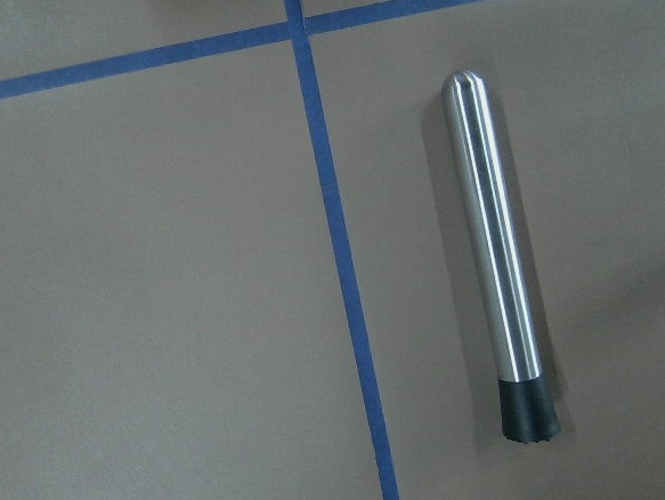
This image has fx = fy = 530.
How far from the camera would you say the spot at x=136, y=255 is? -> 31 cm
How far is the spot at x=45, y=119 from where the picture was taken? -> 30 cm
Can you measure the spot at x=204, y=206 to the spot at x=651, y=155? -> 26 cm
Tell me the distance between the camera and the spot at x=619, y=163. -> 30 cm
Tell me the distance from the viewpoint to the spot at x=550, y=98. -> 30 cm
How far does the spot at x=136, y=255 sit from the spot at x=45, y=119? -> 9 cm
